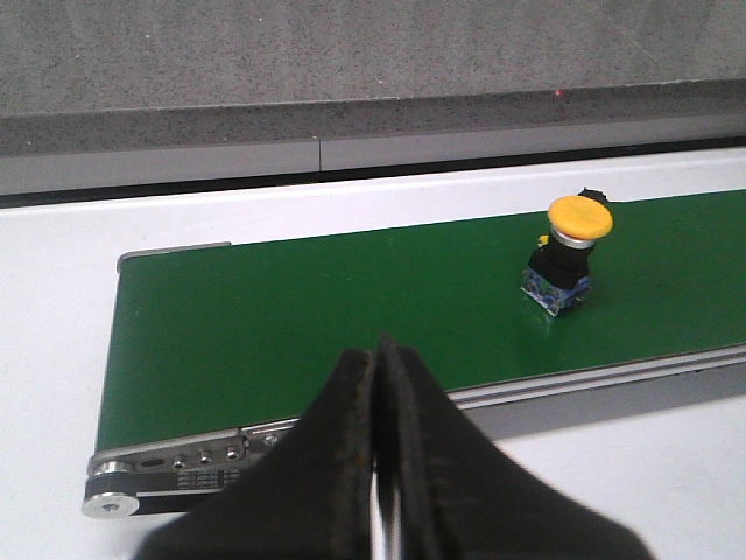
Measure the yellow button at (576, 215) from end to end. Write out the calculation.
Physical size ≈ 3.7 cm
Endpoints: (550, 207), (611, 227)
Apparent size = √((611 - 550)² + (227 - 207)²) = 64 px
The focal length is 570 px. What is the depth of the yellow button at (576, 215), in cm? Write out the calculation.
Distance = focal length × physical size / apparent size = 570 × 3.7 / 64 = 33.0 cm
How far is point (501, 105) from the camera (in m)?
0.58
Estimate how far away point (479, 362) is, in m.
0.36
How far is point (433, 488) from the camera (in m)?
0.07
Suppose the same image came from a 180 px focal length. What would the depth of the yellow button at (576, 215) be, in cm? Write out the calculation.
Distance = focal length × physical size / apparent size = 180 × 3.7 / 64 = 10.4 cm
